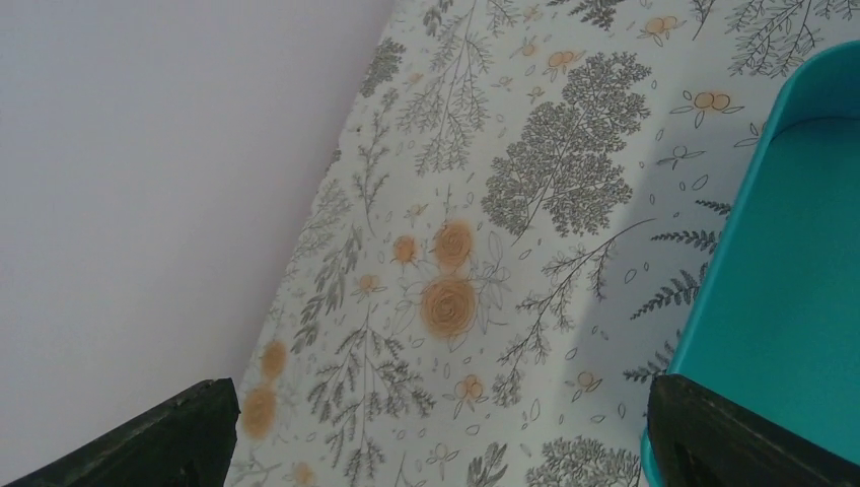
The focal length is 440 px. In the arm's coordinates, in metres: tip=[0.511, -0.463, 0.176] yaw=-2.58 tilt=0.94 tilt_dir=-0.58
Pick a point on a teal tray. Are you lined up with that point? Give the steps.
Teal tray: pixel (791, 285)
Going straight down, the gripper lands at: (596, 411)
Offset right in the image ≈ 0.091 m
Offset up in the image ≈ 0.051 m
Image right, in the arm's axes = (cos(yaw), sin(yaw)) = (cos(-2.58), sin(-2.58)) = (-0.846, -0.533)
Image up, in the arm's axes = (-sin(yaw), cos(yaw)) = (0.533, -0.846)
Move = offset right * image right + offset up * image up = 0.091 * (-0.846, -0.533) + 0.051 * (0.533, -0.846) = (-0.050, -0.092) m
New position = tip + move = (0.511, -0.463) + (-0.050, -0.092) = (0.461, -0.555) m
Distance to move = sqrt((-0.050)^2 + (-0.092)^2) = 0.105 m
Lined up (within 0.02 m)? 0.105 >= 0.02, so no
